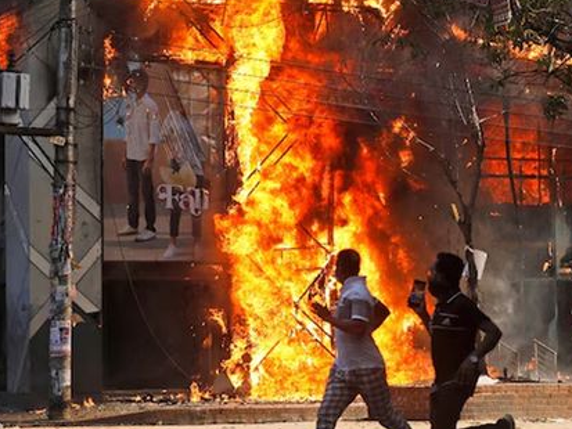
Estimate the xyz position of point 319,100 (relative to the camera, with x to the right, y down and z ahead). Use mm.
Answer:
(669, -2299, 31861)

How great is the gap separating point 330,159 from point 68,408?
9240 mm

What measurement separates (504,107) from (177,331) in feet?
27.0

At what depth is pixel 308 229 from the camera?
32.1 meters

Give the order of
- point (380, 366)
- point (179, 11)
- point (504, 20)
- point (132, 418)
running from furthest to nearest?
point (179, 11), point (132, 418), point (504, 20), point (380, 366)

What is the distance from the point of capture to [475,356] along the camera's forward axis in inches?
439

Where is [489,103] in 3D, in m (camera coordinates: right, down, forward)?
(4.20, -2.30, 32.62)

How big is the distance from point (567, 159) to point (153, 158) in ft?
30.2

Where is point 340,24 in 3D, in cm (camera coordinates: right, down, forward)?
(109, -384, 3194)

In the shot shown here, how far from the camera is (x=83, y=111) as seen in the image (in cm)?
2939

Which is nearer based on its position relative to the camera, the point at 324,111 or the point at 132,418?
the point at 132,418

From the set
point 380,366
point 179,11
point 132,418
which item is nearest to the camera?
point 380,366

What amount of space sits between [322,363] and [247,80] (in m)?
5.87

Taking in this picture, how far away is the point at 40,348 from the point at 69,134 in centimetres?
597

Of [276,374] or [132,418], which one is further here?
[276,374]

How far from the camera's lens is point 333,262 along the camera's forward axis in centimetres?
3218

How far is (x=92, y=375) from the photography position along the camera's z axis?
97.4 ft

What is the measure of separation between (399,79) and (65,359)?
34.0ft

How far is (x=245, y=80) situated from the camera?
3114cm

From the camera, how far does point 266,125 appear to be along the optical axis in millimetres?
31574

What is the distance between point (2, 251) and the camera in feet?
103

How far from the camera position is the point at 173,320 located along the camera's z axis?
1217 inches

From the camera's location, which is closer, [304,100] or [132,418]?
[132,418]
